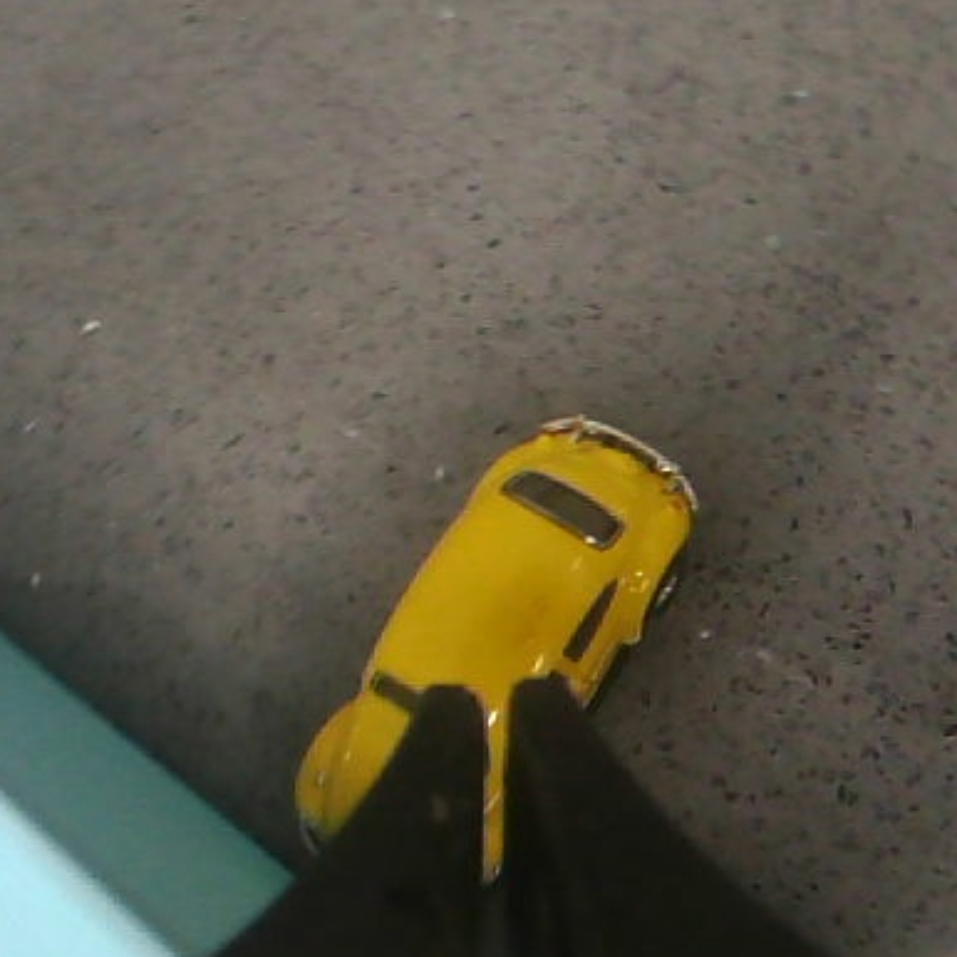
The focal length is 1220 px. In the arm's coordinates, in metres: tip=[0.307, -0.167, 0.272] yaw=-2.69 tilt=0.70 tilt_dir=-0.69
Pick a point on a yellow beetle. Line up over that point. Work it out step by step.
Yellow beetle: at (551, 571)
Spot straight below the gripper: (696, 831)
Gap right in the picture ≈ -0.023 m
Gap up in the picture ≈ 0.050 m
Picture right, in the arm's axes = (cos(yaw), sin(yaw)) = (cos(-2.69), sin(-2.69)) = (-0.900, -0.436)
Picture up, in the arm's axes = (-sin(yaw), cos(yaw)) = (0.436, -0.900)
Move = gap right * picture right + gap up * picture up = -0.023 * (-0.900, -0.436) + 0.050 * (0.436, -0.900) = (0.042, -0.035) m
New position = tip + move = (0.307, -0.167) + (0.042, -0.035) = (0.349, -0.202) m
Distance to move = sqrt(0.042^2 + (-0.035)^2) = 0.055 m
Lined up already (within 0.02 m)? 0.055 >= 0.02, so no
